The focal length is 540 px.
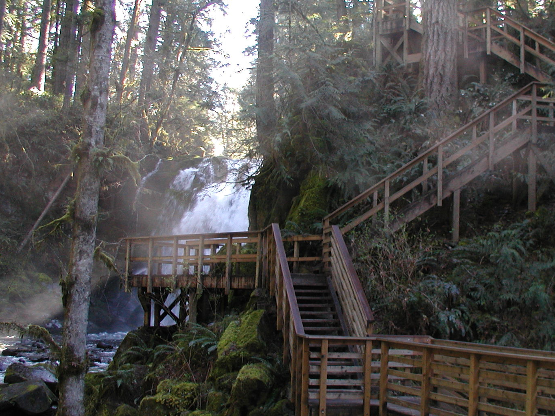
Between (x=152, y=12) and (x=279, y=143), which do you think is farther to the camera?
(x=152, y=12)

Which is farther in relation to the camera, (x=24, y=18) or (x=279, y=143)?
(x=24, y=18)

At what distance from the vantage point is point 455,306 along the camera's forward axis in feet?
31.1

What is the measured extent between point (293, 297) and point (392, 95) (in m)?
9.68

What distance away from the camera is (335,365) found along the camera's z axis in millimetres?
7572

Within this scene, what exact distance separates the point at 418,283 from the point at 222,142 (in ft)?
85.3

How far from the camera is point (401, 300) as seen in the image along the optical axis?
950 cm

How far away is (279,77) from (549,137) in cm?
699

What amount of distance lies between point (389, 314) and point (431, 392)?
3446mm

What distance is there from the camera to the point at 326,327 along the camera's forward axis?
9659 millimetres

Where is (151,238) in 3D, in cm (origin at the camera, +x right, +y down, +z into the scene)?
(-349, 88, 1549)

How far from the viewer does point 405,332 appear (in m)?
9.42

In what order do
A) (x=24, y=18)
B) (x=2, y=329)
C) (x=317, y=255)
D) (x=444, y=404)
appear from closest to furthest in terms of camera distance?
(x=444, y=404), (x=2, y=329), (x=317, y=255), (x=24, y=18)

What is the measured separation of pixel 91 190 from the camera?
9.47 m

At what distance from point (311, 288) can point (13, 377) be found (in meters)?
7.86

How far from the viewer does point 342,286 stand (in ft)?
32.5

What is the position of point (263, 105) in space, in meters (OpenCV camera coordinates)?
(-0.37, -2.87, 15.48)

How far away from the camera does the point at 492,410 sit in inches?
207

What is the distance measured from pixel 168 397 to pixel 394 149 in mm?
8222

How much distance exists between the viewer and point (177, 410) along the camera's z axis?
9.55 metres

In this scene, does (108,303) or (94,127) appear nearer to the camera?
(94,127)

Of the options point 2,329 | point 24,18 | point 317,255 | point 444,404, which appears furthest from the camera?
point 24,18

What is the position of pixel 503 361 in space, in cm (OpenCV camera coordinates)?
(227, 154, 518)
